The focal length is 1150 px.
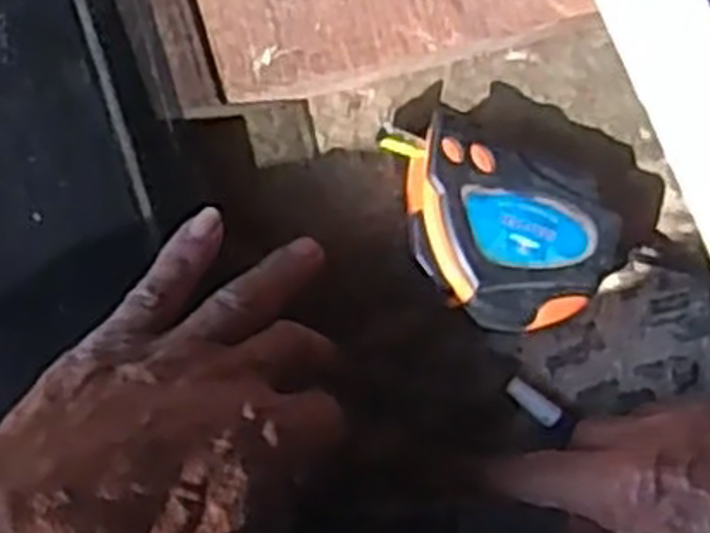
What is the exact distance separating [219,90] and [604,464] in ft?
0.655

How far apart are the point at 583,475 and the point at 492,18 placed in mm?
184

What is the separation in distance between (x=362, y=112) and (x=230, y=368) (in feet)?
0.501

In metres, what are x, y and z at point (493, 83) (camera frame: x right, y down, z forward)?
(0.059, -0.078, 0.496)

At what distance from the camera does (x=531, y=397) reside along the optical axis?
0.477m

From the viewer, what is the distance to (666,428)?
392mm

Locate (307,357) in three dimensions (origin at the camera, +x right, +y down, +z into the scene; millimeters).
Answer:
(-17, 33, 407)

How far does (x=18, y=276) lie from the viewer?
1.358ft

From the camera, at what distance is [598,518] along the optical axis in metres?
0.394

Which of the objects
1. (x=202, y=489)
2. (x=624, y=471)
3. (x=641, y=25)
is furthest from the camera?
(x=641, y=25)

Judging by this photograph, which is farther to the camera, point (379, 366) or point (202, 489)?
point (379, 366)

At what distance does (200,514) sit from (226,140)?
192 millimetres

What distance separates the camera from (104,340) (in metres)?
0.378

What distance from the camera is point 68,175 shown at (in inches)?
16.48

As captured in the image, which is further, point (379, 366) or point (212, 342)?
point (379, 366)

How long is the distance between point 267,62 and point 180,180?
60 millimetres

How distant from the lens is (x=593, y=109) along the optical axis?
0.501 meters

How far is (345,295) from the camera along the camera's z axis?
477mm

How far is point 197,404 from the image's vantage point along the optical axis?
351 millimetres

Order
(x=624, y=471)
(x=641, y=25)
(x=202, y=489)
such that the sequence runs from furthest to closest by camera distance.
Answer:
(x=641, y=25) > (x=624, y=471) > (x=202, y=489)

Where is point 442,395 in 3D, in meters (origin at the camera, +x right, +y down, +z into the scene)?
(0.036, 0.054, 0.481)

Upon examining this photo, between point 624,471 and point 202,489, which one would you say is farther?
point 624,471
